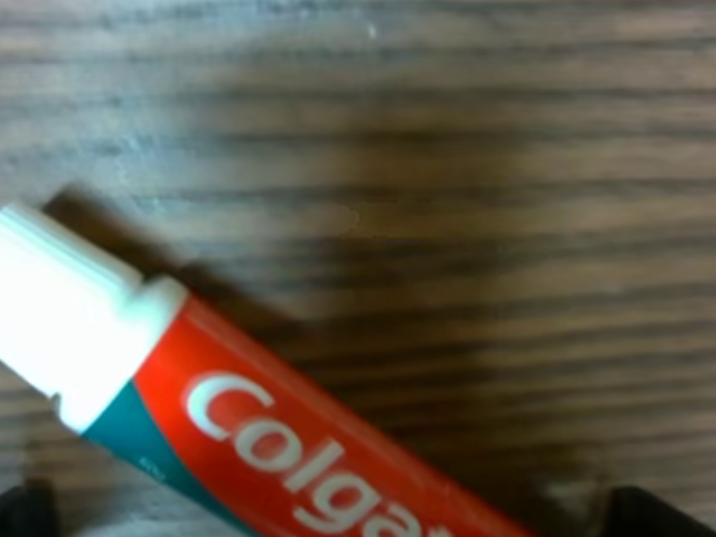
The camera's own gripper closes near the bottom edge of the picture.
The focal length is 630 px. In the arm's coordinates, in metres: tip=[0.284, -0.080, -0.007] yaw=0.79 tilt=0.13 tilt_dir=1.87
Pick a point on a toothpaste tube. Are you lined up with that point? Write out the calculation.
Toothpaste tube: at (165, 383)
Where the gripper would land: (315, 525)
Offset right in the picture ≈ -0.018 m
Offset up in the picture ≈ 0.030 m
Picture right, in the arm's axes = (cos(yaw), sin(yaw)) = (cos(0.79), sin(0.79)) = (0.704, 0.710)
Picture up, in the arm's axes = (-sin(yaw), cos(yaw)) = (-0.710, 0.704)
Move = offset right · picture right + offset up · picture up = -0.018 · (0.704, 0.710) + 0.030 · (-0.710, 0.704) = (-0.034, 0.008) m
Goal = tip + move = (0.284, -0.080) + (-0.034, 0.008) = (0.250, -0.072) m
Distance to move = √((-0.034)² + 0.008²) = 0.035 m
Lined up (within 0.02 m)? 0.035 ≥ 0.02, so no
